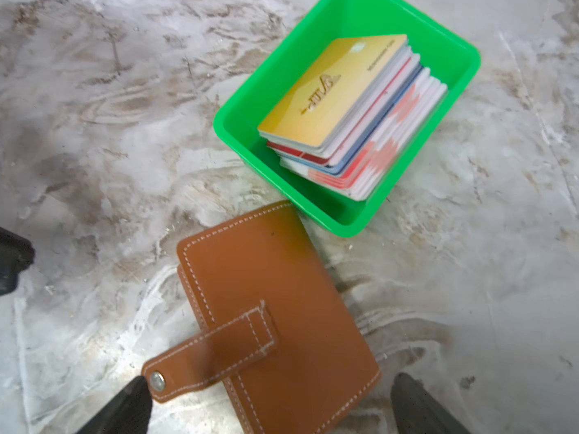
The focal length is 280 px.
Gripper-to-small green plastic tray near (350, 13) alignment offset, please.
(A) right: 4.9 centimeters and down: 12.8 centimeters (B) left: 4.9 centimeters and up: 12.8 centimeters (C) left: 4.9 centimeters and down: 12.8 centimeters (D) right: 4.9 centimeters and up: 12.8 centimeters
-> (D) right: 4.9 centimeters and up: 12.8 centimeters
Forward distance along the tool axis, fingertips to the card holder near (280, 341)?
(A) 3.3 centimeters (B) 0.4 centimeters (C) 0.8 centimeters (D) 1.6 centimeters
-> (A) 3.3 centimeters
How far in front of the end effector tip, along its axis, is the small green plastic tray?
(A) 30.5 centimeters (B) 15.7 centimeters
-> (B) 15.7 centimeters
